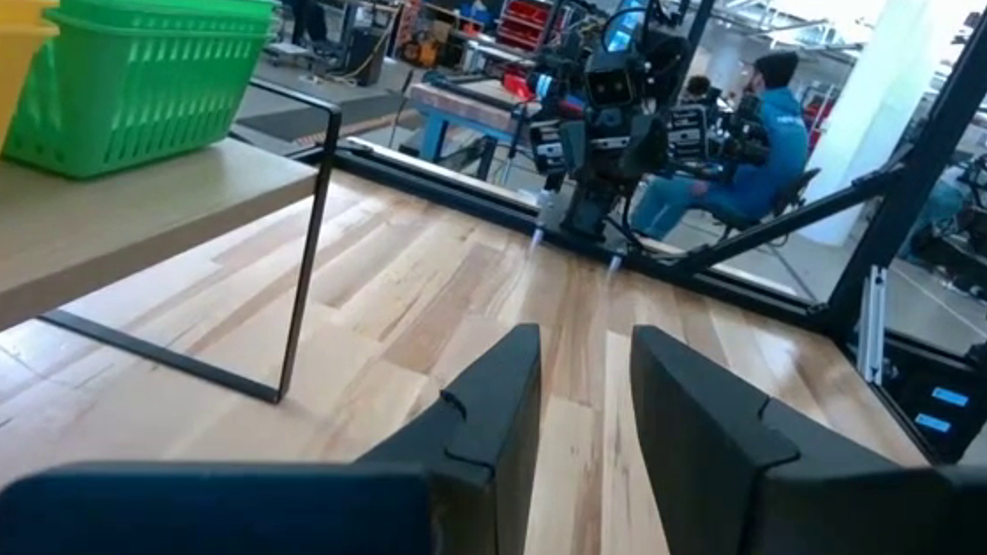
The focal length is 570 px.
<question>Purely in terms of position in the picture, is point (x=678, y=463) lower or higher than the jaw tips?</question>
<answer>Lower.</answer>
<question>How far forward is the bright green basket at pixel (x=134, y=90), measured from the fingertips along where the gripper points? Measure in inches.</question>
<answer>Approx. 4.0 inches.</answer>
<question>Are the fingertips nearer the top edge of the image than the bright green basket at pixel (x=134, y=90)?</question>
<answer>No.</answer>
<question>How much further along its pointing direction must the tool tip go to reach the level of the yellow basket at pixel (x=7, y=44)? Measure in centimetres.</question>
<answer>Approx. 5.1 centimetres.</answer>
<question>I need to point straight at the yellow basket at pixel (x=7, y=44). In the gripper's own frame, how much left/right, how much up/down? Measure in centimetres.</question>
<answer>14.2 centimetres left / 5.6 centimetres up.</answer>
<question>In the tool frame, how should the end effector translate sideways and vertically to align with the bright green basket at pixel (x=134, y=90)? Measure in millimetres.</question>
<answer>150 millimetres left / 42 millimetres up.</answer>
